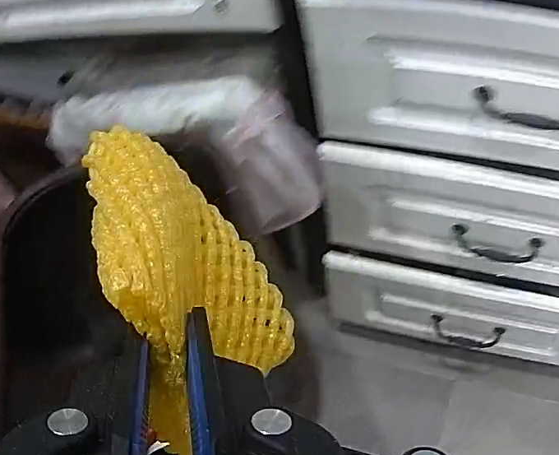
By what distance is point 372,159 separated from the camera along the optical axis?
52.5 cm

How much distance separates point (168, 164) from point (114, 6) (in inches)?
15.99

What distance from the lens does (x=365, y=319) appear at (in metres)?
0.76

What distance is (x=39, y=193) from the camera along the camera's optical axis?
1.312 feet

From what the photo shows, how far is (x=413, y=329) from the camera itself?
72.2cm

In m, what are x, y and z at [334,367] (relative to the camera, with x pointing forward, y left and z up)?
(0.806, -0.096, -0.227)

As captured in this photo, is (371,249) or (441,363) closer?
(371,249)

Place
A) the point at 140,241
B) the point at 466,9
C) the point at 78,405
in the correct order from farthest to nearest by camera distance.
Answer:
the point at 466,9 > the point at 140,241 > the point at 78,405

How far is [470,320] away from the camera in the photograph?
66.2 cm

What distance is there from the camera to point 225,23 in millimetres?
445

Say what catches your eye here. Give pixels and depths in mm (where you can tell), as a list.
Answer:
- yellow foam fruit net (168, 253)
- bin (44, 294): 416 mm

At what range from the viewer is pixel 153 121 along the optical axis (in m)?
0.55

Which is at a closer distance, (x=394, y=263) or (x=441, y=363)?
(x=394, y=263)

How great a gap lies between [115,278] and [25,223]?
0.33m

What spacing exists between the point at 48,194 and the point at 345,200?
0.33 metres

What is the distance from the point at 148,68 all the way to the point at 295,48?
0.24 m

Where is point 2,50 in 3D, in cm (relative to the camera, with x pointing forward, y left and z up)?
(79.4, 50.2, 33.1)

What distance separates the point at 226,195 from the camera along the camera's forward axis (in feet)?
1.22
